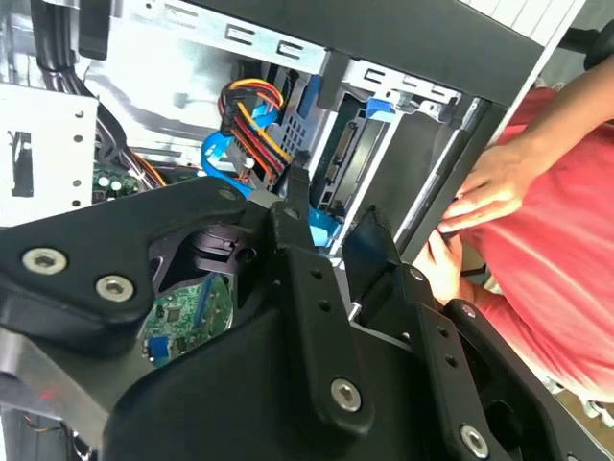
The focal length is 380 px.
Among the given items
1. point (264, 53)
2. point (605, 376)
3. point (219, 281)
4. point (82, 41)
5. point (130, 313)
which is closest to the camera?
point (130, 313)

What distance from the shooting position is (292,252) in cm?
9.2

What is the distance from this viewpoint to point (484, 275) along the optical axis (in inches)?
37.53

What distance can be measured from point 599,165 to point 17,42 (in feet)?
2.462

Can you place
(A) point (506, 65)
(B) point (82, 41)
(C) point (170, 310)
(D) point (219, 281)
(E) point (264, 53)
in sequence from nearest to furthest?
(B) point (82, 41) < (E) point (264, 53) < (A) point (506, 65) < (D) point (219, 281) < (C) point (170, 310)

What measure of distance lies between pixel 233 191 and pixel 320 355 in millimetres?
60

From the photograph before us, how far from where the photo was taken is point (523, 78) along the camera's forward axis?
21.9cm

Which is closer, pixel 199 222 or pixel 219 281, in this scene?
pixel 199 222

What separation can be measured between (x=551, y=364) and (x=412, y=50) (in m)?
0.773

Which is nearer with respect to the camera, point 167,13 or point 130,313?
point 130,313

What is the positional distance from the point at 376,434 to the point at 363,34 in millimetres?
154

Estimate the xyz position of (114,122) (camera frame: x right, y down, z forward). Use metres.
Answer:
(-0.095, -0.053, 0.188)

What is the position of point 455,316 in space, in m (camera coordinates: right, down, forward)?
(0.045, 0.026, 0.113)

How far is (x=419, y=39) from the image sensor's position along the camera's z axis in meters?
0.175

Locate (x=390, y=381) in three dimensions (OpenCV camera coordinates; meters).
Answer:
(0.018, 0.032, 0.079)

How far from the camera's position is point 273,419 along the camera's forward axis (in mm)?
61

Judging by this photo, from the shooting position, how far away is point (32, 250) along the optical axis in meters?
0.064

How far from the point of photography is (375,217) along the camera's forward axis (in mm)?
147

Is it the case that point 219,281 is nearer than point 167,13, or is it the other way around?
point 167,13

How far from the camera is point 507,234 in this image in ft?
2.362

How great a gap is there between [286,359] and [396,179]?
0.238 m

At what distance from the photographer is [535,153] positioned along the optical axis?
20.39 inches
